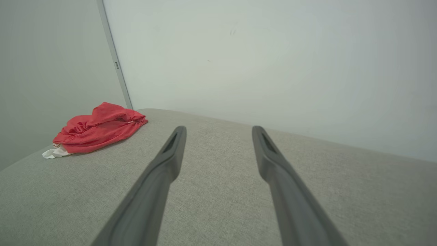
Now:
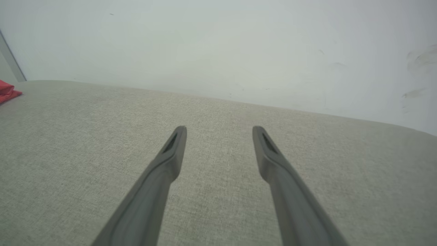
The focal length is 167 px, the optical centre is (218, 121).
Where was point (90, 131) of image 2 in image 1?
[214, 159]
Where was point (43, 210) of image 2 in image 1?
[207, 217]
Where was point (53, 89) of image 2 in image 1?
[168, 119]
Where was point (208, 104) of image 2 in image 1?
[297, 142]
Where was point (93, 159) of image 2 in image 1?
[226, 182]
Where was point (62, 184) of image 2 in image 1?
[213, 199]
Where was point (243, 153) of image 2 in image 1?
[348, 194]
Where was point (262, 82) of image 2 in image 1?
[344, 120]
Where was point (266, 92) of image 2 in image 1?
[348, 130]
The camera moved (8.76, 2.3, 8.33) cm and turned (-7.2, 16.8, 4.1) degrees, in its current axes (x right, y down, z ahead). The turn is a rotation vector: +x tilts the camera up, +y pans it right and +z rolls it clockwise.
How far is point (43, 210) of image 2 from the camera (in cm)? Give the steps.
Match in image 1: (207, 217)
Lens distortion: too large to triangulate
Depth ≈ 14.1 cm
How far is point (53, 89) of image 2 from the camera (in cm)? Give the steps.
Match in image 1: (168, 119)
Lens distortion: too large to triangulate
Depth ≈ 38.4 cm
